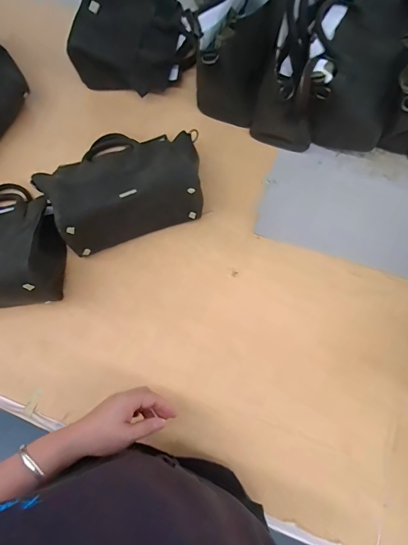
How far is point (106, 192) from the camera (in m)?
0.560
